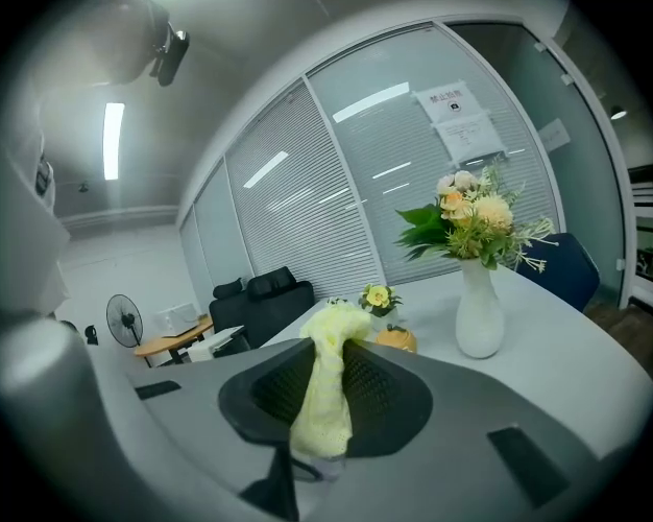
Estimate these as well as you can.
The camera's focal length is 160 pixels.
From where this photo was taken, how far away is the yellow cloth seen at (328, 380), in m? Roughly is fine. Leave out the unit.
0.09
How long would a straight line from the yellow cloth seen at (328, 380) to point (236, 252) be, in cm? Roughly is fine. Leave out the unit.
169
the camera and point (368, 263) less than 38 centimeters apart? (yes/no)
no
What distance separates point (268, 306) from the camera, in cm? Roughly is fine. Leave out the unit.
101
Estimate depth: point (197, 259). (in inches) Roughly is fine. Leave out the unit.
83
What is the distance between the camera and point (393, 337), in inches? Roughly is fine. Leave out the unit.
12
